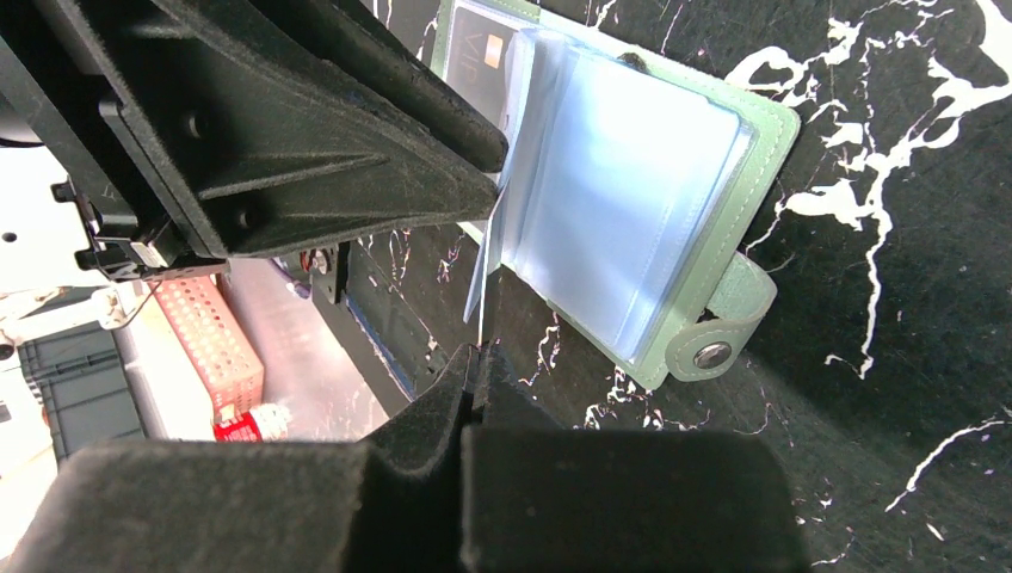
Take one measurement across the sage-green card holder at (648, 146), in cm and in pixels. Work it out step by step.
True size: about 9.9 cm
Opposite edges: (548, 303), (647, 52)
Size in pixels = sqrt((647 - 548)^2 + (303 - 52)^2) = 270 px
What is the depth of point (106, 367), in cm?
228.8
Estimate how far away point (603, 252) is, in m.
0.184
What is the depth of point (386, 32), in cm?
14.3
